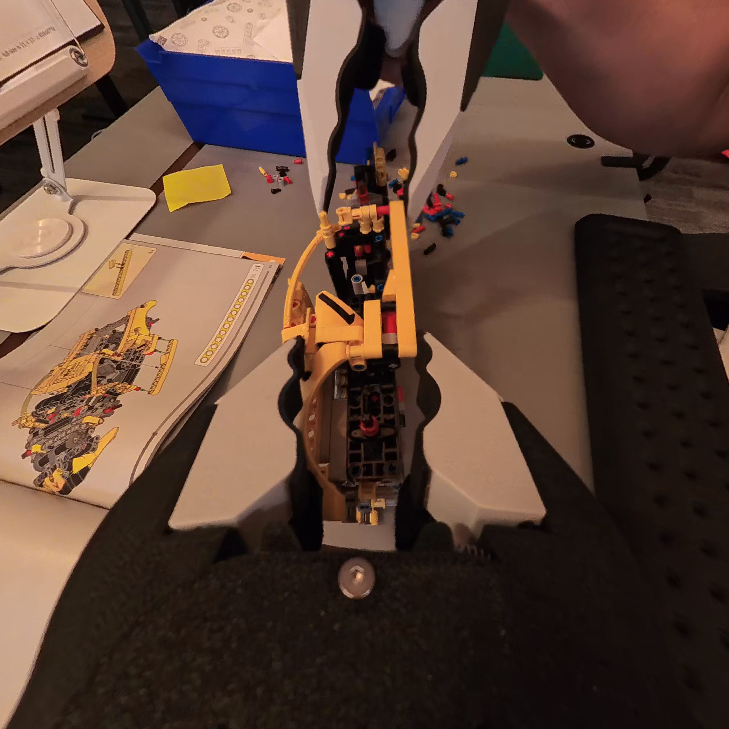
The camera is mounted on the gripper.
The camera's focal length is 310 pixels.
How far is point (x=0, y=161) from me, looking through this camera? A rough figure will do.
162 cm
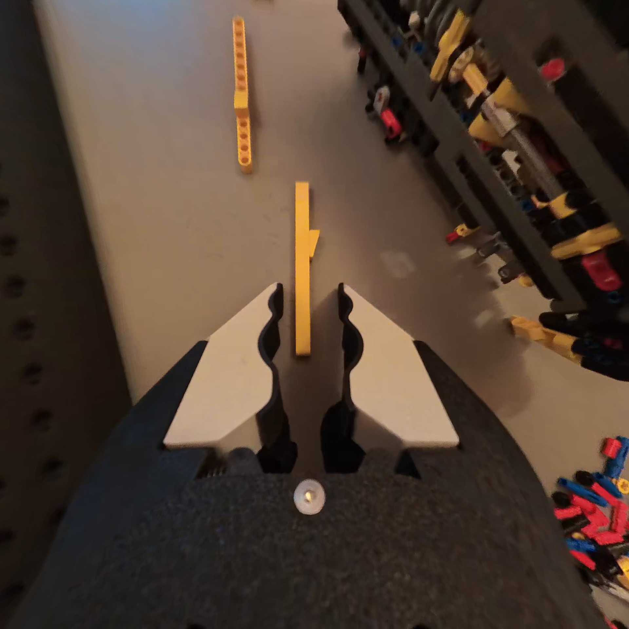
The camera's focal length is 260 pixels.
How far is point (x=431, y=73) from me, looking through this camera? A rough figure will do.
11 cm
